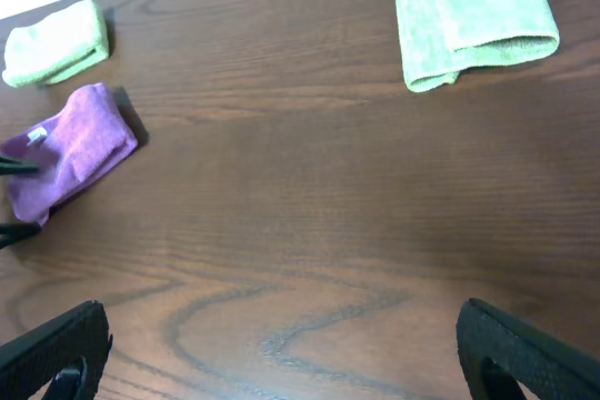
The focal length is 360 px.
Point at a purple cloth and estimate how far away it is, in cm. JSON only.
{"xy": [91, 140], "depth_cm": 41.3}
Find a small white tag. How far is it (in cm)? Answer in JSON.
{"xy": [37, 135], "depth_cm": 44.5}
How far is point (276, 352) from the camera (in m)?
0.27
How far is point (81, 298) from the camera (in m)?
0.36
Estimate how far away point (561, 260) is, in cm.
23.5
